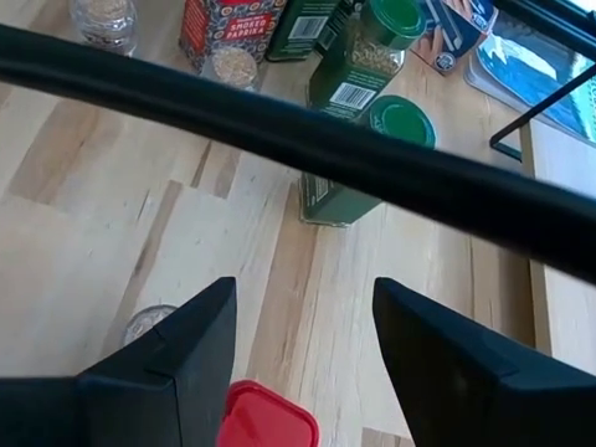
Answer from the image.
Hey, which is nearer the camera, the surface at (32, 155) or the surface at (373, 347)?
the surface at (32, 155)
Hey, which is nearer the camera, the surface at (406, 293) or the surface at (227, 211)?
the surface at (406, 293)
Hey, which is nearer the camera, the surface at (527, 319) or the surface at (98, 306)?
the surface at (98, 306)
Looking at this photo, what's the depth of the surface at (163, 271), in mm?
Looks like 256 millimeters.
